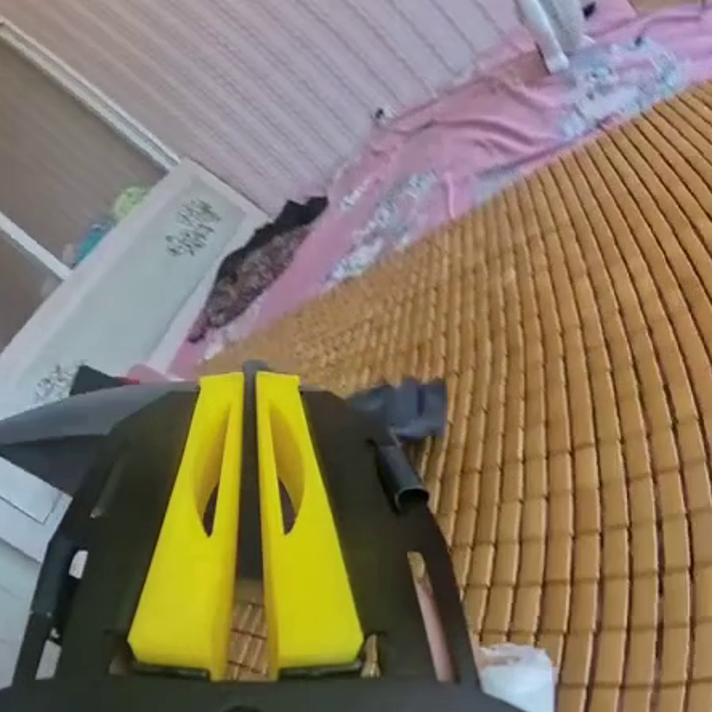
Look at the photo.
the spot at (283,177) depth value (m) ... 1.93
the spot at (523,520) depth value (m) ... 0.35
the spot at (497,606) depth value (m) ... 0.31
the spot at (640,313) depth value (m) ... 0.40
